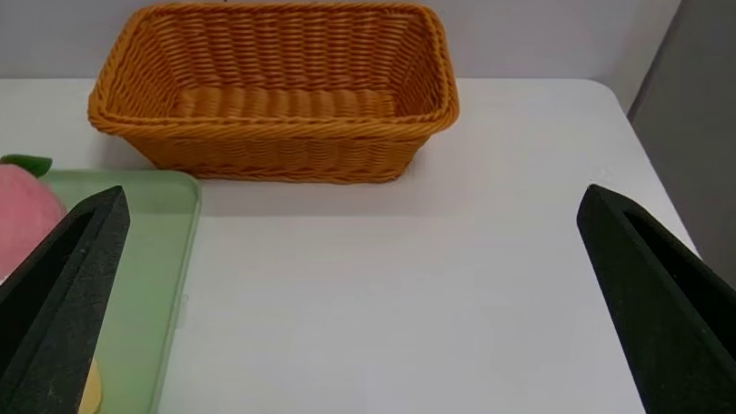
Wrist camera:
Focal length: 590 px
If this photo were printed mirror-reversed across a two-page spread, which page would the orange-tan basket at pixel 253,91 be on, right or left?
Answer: right
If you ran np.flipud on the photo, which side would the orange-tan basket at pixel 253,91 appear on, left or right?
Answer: left
